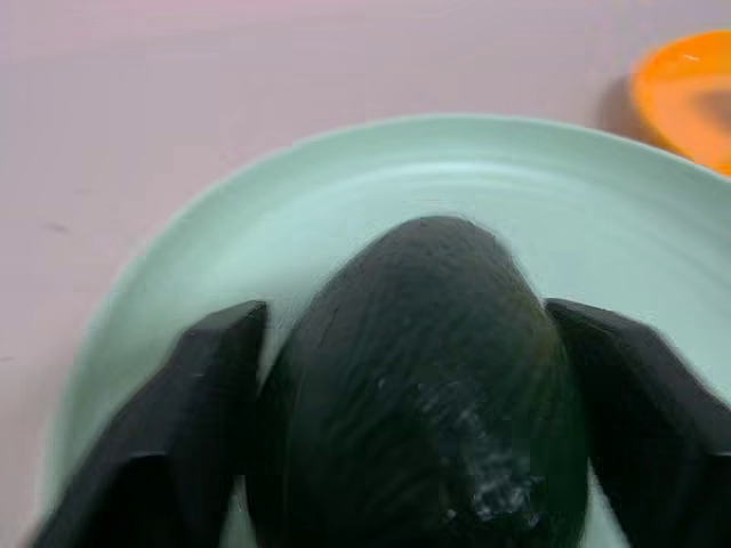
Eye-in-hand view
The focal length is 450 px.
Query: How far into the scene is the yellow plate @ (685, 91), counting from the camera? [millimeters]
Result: Around 218 mm
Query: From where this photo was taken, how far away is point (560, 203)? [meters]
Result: Around 0.161 m
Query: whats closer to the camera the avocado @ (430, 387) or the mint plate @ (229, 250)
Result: The avocado
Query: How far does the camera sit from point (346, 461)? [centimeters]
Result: Around 6.2 cm
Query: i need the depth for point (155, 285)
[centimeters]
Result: Around 12.9 cm
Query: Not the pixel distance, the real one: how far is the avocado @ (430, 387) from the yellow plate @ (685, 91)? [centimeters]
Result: Around 23.9 cm
